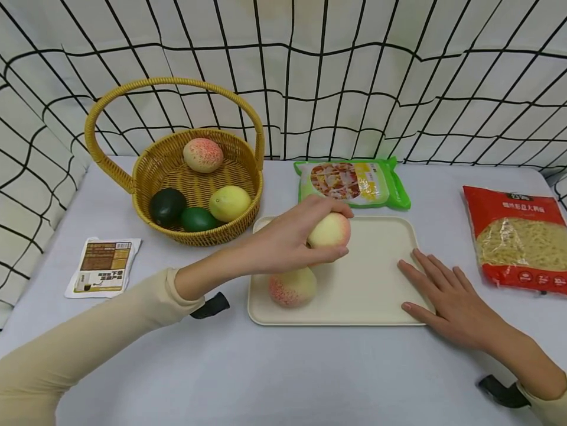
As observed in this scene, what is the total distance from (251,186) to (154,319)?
14.26 inches

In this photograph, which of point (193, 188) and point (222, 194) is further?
point (193, 188)

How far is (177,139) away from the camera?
58.8 cm

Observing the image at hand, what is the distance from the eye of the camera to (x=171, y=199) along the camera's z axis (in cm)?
49.7

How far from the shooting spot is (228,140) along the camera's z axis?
0.594 meters

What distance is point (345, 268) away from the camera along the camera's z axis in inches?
19.46

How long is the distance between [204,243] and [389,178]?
1.279 ft

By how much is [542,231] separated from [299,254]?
18.99 inches

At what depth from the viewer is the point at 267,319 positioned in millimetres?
455

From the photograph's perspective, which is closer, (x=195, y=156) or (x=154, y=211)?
(x=154, y=211)

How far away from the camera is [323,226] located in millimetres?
352

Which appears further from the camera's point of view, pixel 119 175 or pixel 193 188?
pixel 193 188

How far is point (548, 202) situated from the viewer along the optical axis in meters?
0.555

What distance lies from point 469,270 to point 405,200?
177 mm

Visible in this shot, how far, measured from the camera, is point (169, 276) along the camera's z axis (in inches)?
12.12

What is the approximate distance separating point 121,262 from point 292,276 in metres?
0.297

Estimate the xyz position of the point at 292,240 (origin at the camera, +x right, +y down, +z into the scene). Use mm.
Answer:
(10, 36, 334)

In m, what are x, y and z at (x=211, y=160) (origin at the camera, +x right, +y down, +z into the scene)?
(-0.141, -0.114, 0.565)

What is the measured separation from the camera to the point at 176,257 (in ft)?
1.682

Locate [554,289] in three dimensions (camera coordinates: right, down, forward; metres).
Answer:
(0.448, 0.140, 0.470)

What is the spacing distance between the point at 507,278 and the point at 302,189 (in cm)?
39.2
